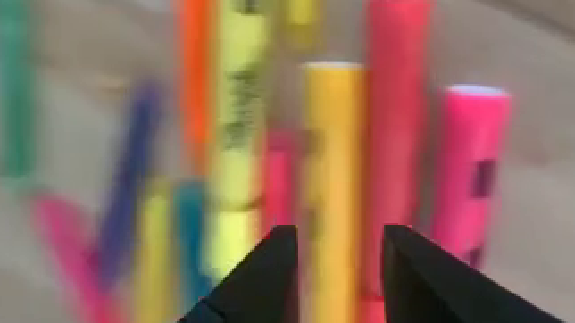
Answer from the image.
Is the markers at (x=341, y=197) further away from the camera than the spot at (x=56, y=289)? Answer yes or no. No.
